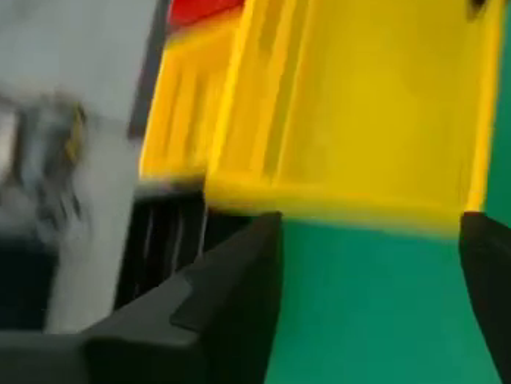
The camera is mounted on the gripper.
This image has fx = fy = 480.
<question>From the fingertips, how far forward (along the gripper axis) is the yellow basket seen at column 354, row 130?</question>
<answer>Approx. 15.3 cm.</answer>
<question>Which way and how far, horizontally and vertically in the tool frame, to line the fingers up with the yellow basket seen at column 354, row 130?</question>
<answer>Right 0.4 cm, then down 2.0 cm.</answer>
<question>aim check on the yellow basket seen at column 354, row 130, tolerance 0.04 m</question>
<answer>Yes.</answer>
